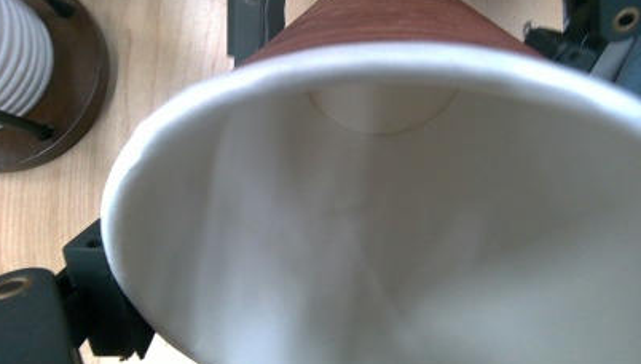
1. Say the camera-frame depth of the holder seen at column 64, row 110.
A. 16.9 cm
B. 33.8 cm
A
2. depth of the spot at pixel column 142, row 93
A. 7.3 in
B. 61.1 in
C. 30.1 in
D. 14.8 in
A
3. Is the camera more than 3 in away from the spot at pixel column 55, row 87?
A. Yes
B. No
A
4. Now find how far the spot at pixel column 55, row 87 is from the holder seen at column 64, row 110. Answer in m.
0.013 m
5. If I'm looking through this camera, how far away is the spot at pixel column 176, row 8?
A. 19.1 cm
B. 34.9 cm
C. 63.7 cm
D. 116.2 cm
A
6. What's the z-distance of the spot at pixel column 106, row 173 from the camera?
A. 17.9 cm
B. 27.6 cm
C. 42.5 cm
A
